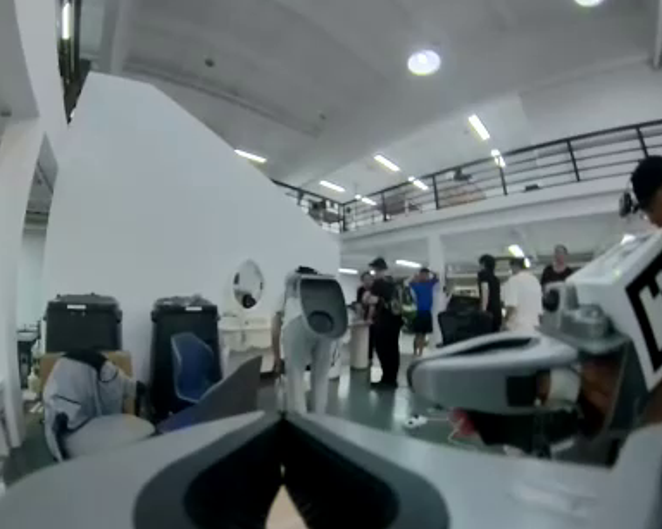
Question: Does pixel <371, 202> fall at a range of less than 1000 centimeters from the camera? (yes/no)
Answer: Yes.

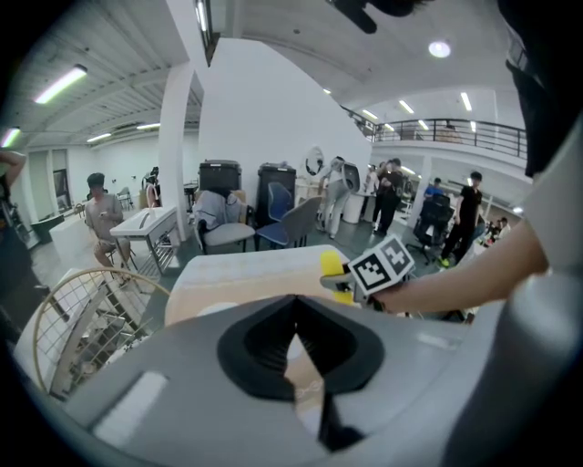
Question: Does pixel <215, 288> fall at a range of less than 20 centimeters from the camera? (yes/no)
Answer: No.

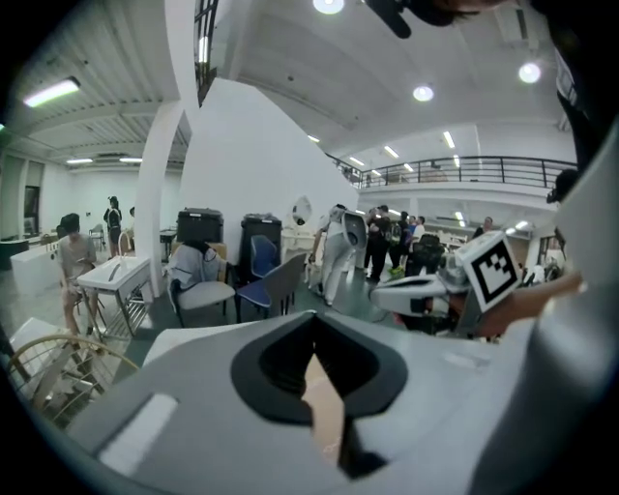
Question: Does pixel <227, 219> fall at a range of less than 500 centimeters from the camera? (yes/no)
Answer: Yes.

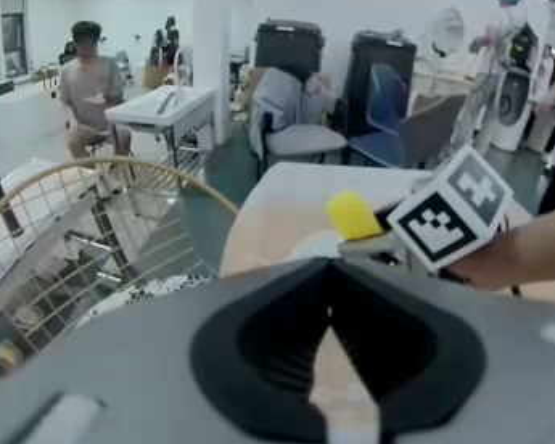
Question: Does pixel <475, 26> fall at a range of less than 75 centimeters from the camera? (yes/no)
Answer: No.

